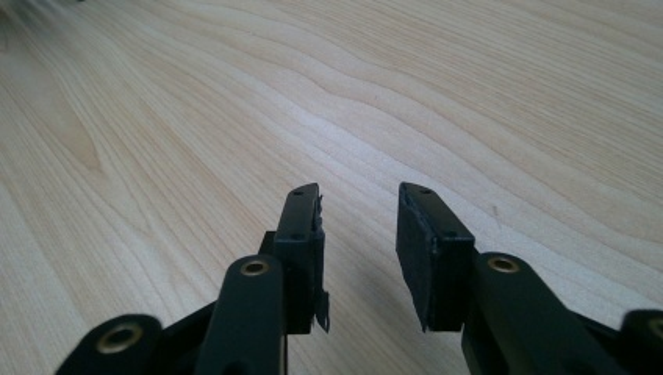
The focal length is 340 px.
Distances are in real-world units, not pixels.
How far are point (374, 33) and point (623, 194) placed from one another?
13.9 cm

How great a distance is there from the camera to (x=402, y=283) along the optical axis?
0.411 ft

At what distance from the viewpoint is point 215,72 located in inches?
7.53

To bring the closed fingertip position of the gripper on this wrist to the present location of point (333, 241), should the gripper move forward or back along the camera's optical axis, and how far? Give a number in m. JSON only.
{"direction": "forward", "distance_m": 0.024}

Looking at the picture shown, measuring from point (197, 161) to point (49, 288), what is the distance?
0.08 meters

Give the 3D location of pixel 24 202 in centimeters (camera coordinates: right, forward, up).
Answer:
(-15.0, 16.5, -0.7)

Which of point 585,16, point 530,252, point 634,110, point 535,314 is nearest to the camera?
point 535,314

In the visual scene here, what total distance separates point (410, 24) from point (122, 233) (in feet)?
0.60

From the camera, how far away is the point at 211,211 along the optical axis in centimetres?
14.9

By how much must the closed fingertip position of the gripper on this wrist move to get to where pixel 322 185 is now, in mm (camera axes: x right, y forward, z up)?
(-12, 37, 7)

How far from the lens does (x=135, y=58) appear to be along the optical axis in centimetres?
20.7

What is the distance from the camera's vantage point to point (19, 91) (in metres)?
0.21

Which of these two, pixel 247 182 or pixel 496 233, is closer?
pixel 496 233

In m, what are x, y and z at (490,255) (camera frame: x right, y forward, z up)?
(0.034, 0.072, -0.015)

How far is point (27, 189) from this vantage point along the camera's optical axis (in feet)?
0.55

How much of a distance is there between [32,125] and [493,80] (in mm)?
250

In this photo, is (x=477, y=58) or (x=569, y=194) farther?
(x=477, y=58)

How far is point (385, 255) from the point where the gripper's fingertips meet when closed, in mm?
30

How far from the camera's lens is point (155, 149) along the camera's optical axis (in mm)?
170

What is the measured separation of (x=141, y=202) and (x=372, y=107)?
0.12 metres

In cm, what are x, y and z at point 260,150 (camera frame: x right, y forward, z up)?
(-3.4, 16.2, 1.7)

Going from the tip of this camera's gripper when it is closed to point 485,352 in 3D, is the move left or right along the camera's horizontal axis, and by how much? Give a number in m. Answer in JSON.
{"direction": "right", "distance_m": 0.021}

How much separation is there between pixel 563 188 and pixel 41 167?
247 millimetres

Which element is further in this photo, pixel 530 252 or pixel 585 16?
pixel 585 16

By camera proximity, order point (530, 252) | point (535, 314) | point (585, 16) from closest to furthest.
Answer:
point (535, 314) < point (530, 252) < point (585, 16)

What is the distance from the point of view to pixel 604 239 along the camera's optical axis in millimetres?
124

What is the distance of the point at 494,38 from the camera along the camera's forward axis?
178 millimetres
